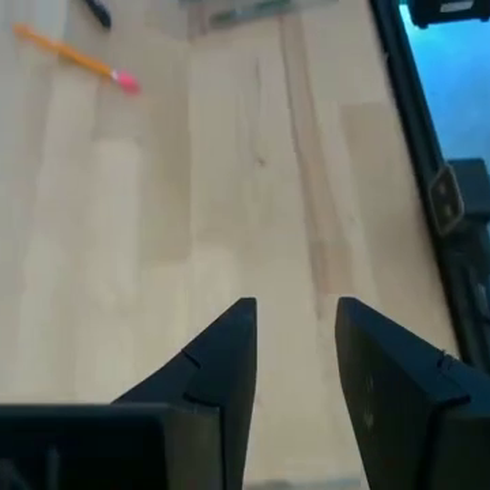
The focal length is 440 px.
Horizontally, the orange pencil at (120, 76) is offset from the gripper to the left.
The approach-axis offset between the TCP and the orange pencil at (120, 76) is 38.0 centimeters.
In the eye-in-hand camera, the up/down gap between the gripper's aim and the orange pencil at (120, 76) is 6.8 centimeters up.
